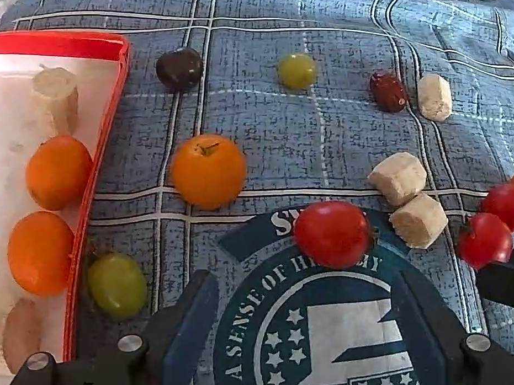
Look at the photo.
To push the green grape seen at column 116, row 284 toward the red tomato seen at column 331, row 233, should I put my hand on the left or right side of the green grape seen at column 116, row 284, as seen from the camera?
left
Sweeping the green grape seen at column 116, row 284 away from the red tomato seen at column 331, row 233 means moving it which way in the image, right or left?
left
